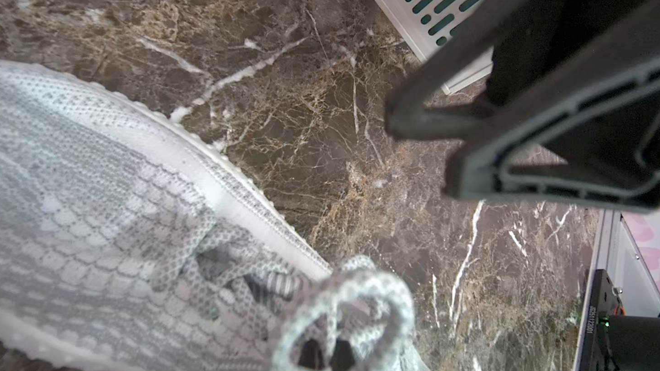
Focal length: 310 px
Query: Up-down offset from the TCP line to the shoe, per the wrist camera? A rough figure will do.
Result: 1 inch up
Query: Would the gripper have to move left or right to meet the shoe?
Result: left
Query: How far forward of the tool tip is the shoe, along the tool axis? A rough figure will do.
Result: around 1 inch
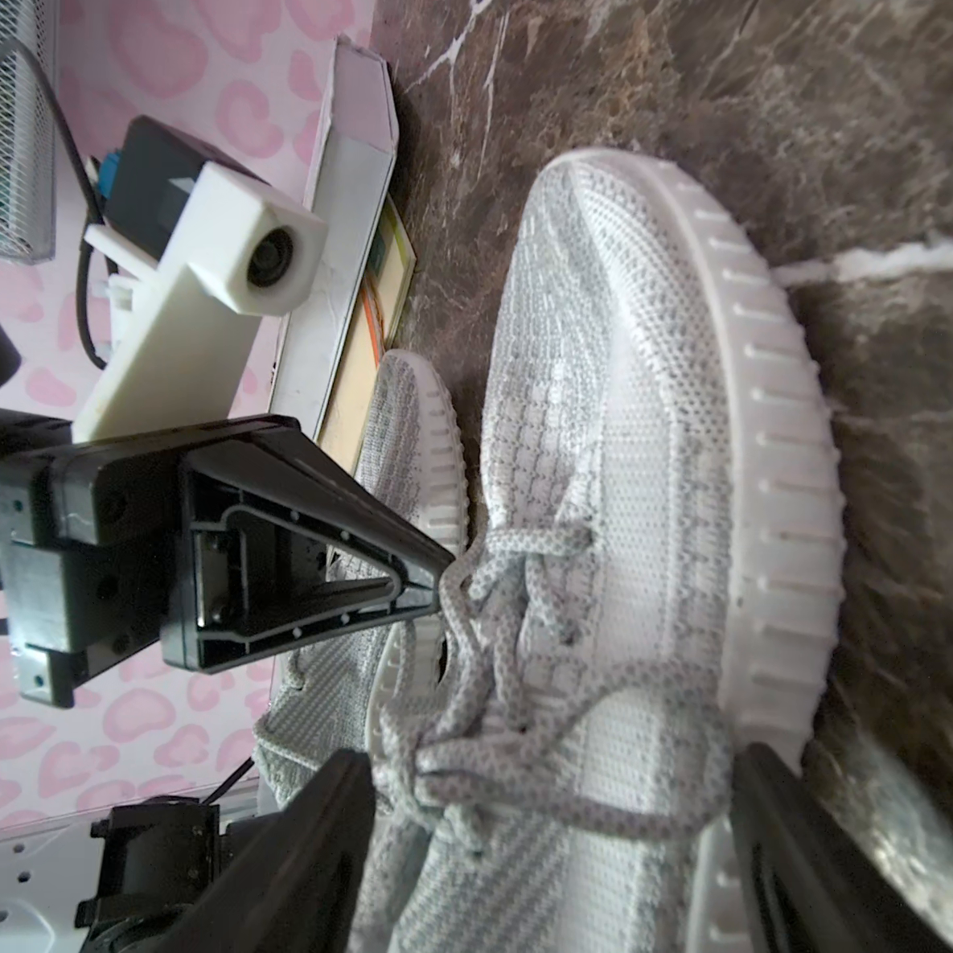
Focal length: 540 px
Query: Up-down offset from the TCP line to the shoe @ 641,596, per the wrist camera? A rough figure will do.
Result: 1 inch up
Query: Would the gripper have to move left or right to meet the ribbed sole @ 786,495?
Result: right
